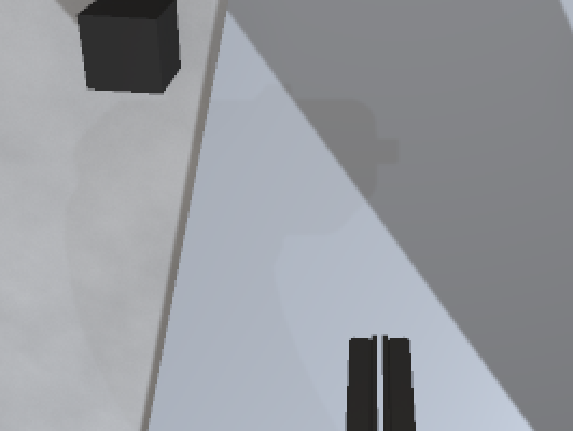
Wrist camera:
(1) Depth reading at the point at column 5, row 18?
Solution: ~27.1 cm.
(2) Which is closer to the camera if you compare the point at column 158, row 270 and the block near column 130, row 44?
Solution: The block near column 130, row 44.
(3) The point at column 319, row 354 is how far from the camera?
Solution: ~34.0 cm.
(4) Please compute the straight-line distance between the block near column 130, row 44 and the point at column 158, row 270.
Solution: ~11.8 cm.
(5) Tell me how far it is between the point at column 319, row 354 and the point at column 302, row 429.
Solution: ~5.3 cm.
